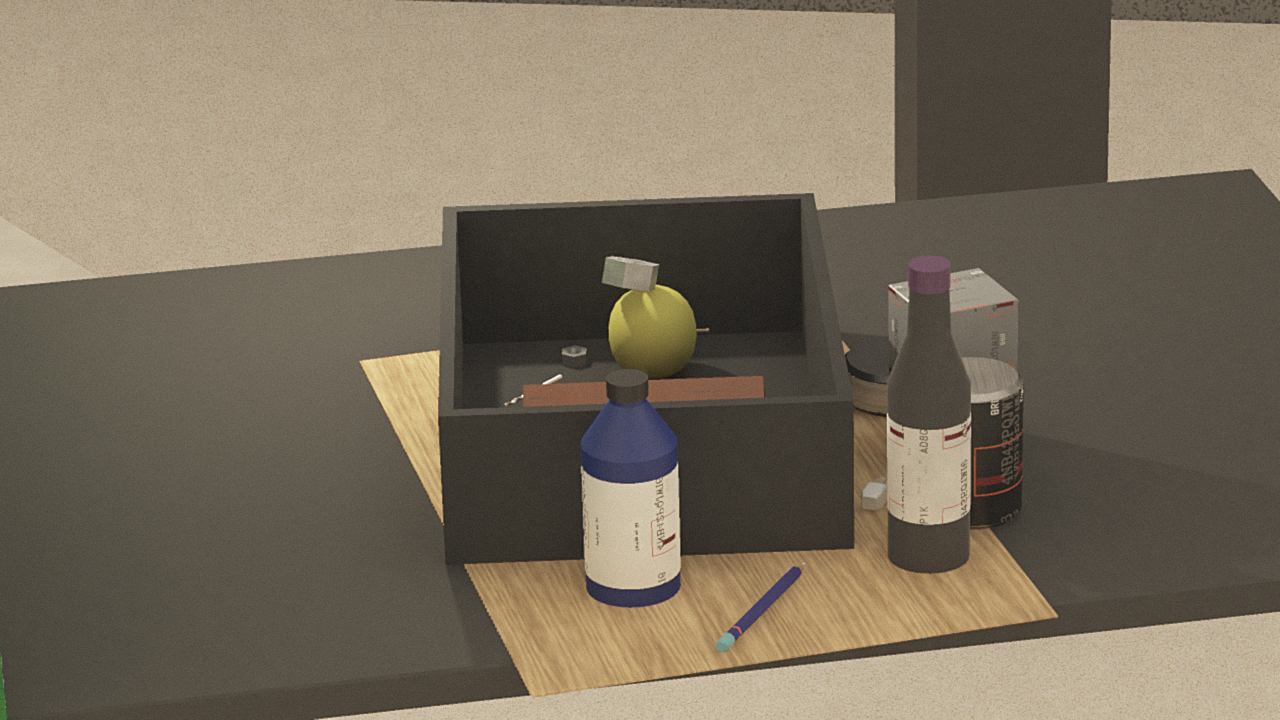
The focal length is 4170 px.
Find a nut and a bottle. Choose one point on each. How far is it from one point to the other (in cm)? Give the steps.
Nut: at (630, 273), depth ≈ 327.5 cm
Bottle: at (928, 432), depth ≈ 297.0 cm
Offset in the image plane ≈ 24.4 cm
Depth offset = 327.5 − 297.0 = 30.5 cm
Straight-line distance = √(offset in the image plane² + depth offset²) = √(24.4² + 30.5²) = 39.1 cm
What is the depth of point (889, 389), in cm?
298.1
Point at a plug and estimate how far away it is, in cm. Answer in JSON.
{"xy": [875, 494], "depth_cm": 310.6}
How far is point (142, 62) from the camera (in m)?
6.398
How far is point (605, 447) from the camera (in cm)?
294.0
